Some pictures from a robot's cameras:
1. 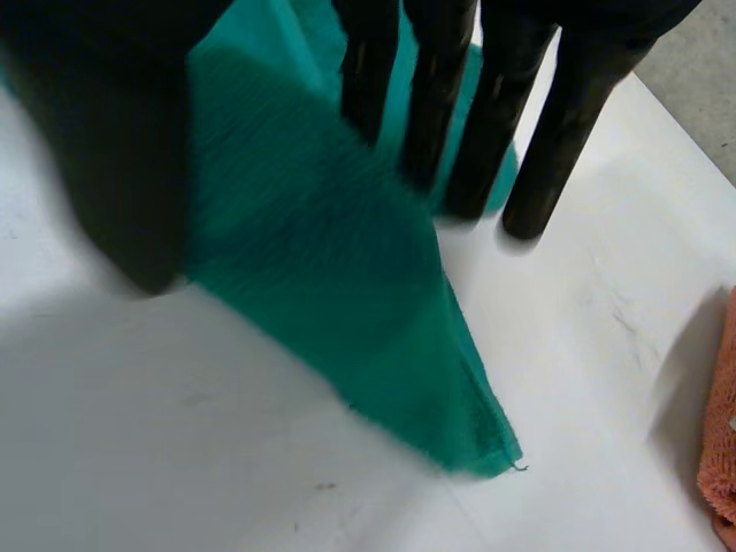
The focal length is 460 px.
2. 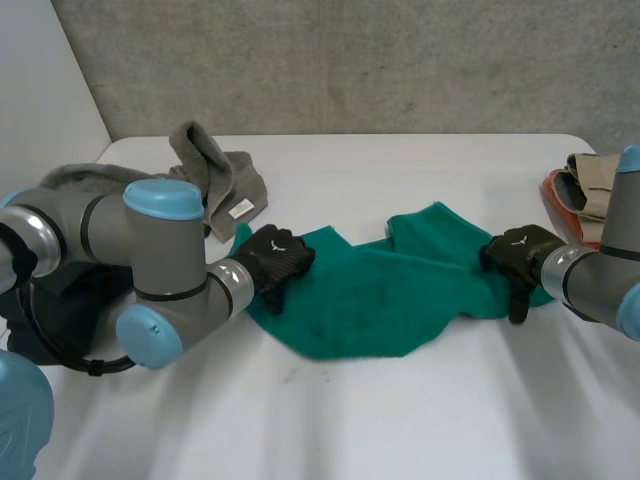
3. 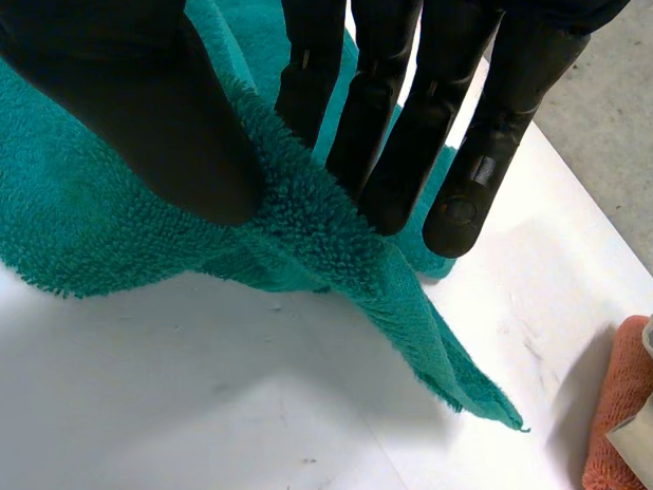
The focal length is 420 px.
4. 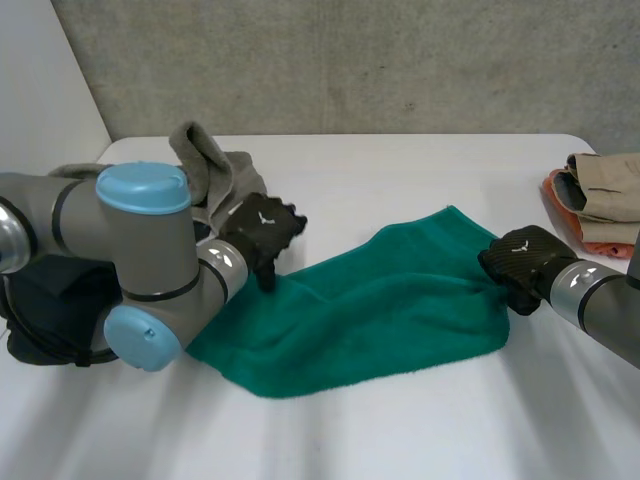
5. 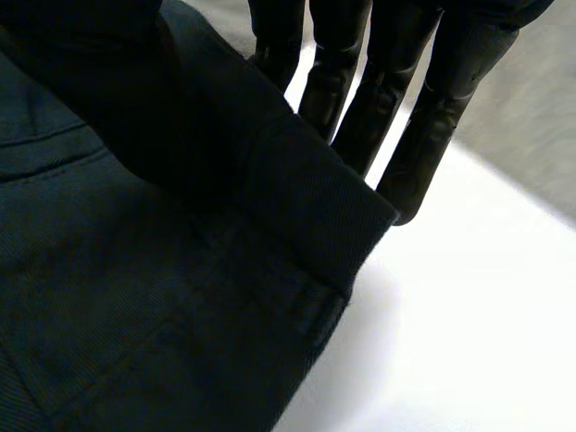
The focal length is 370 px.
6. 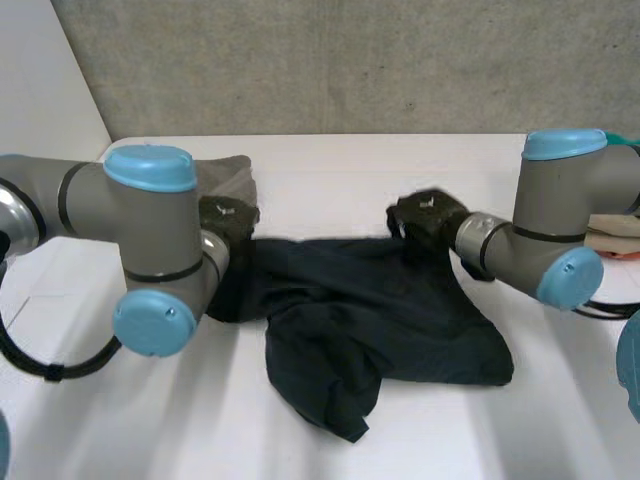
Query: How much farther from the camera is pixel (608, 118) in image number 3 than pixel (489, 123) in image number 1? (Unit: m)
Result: 0.423m
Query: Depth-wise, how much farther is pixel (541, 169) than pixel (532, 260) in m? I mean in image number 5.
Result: 0.160m
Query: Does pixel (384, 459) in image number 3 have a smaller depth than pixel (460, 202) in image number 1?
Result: no
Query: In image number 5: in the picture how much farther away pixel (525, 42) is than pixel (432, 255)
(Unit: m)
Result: 0.214m
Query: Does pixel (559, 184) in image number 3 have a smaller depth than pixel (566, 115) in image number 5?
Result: no
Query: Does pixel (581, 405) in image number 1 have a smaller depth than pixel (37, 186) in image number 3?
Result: no
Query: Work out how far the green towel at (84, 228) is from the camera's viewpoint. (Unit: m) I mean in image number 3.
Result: 0.140m
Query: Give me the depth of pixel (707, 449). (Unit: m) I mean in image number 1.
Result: 0.201m
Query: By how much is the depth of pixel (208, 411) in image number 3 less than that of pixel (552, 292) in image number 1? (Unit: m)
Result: 0.078m
